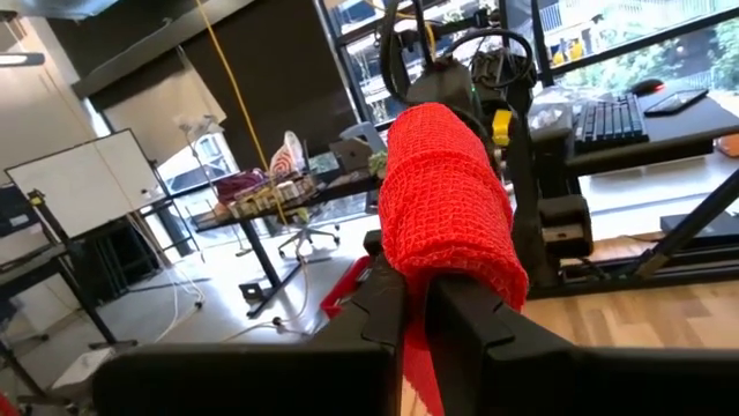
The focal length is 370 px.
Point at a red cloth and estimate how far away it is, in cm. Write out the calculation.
Location: (445, 206)
Opposite edges: (393, 266), (511, 246)
Size in the image = sqrt((511 - 393)^2 + (266 - 246)^2) = 120 px
Real size ≈ 3.2 cm
Depth = focal length * real size / size in the image = 370 * 3.2 / 120 = 9.9 cm
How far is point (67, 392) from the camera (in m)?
2.706
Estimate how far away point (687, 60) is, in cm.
269.5
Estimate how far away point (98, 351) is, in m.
3.101
